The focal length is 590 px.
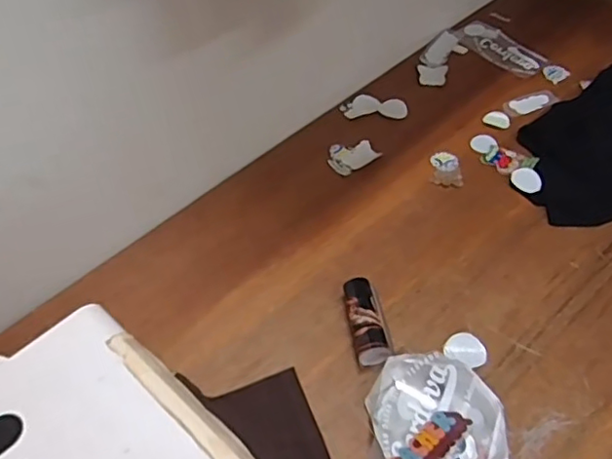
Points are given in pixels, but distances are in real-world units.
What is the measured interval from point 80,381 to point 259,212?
493mm

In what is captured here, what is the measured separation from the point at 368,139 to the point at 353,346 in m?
0.478

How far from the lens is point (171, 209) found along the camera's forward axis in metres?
1.148

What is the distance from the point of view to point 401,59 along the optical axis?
137.8 centimetres

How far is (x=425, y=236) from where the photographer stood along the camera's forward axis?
103.7cm

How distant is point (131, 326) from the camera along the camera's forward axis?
976mm

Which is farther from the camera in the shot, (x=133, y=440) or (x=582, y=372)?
(x=582, y=372)

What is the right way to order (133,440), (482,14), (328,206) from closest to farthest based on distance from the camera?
(133,440), (328,206), (482,14)

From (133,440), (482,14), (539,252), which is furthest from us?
(482,14)

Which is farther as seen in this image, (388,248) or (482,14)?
(482,14)

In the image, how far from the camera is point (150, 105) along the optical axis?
3.468 feet

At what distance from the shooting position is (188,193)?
1.159 metres

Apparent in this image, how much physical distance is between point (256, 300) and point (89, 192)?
341 mm

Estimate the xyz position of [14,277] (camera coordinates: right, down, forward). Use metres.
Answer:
(-0.474, 0.077, 1.022)

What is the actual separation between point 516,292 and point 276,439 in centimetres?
44.4

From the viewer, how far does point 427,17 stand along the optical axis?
1.390m

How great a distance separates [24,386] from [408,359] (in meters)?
0.487

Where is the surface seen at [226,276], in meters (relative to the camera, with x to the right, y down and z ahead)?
(-0.135, 0.080, 1.048)

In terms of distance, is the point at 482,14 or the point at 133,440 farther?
the point at 482,14

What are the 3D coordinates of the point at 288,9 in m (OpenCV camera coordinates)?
(-0.030, -0.402, 1.080)

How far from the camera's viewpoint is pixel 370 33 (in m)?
1.238

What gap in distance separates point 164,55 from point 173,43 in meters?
0.026

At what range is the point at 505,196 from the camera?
1.094 metres
